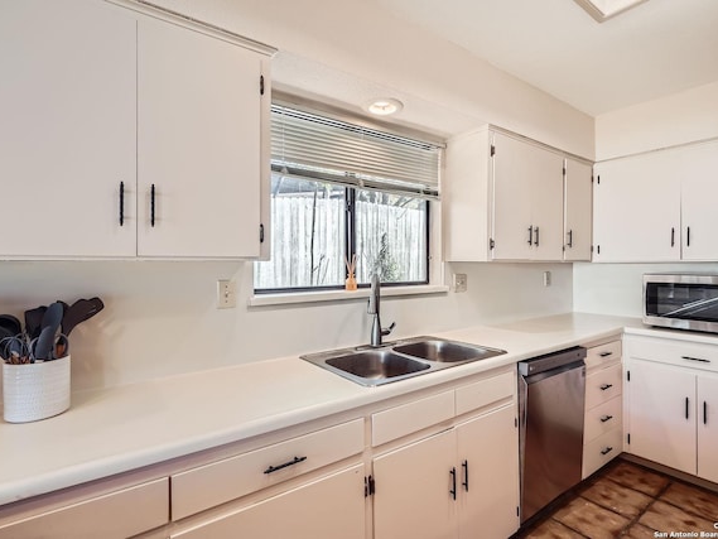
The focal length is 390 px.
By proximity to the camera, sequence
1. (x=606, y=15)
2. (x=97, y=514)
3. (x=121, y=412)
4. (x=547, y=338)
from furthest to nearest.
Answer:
(x=547, y=338) → (x=606, y=15) → (x=121, y=412) → (x=97, y=514)

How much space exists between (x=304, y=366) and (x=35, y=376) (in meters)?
0.85

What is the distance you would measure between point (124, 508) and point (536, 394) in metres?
1.66

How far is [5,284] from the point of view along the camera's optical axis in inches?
47.5

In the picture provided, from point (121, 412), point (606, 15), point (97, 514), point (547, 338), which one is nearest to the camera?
point (97, 514)

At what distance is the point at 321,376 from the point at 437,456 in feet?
1.75

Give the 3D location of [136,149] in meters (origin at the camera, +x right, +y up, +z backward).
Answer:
(-0.64, 0.35, -1.13)

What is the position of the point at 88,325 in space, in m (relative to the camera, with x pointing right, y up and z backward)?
(-0.91, -0.19, -1.33)

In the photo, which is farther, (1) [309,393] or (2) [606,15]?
(2) [606,15]

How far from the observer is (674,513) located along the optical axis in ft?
6.54

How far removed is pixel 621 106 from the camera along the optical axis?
8.76 feet

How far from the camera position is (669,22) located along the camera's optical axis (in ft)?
5.66

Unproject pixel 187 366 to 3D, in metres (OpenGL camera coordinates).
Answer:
(-0.66, -0.37, -1.51)

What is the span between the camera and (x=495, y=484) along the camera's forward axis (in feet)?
5.49

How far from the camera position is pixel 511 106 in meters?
2.22

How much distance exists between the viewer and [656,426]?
2316mm

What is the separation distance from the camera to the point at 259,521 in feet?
3.51

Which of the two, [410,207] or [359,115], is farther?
[410,207]

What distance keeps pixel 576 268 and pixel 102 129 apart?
339 centimetres

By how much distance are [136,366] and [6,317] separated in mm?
407

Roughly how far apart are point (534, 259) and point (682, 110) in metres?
1.38

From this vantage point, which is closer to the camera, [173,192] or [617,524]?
[173,192]

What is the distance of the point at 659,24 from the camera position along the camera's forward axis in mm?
1746
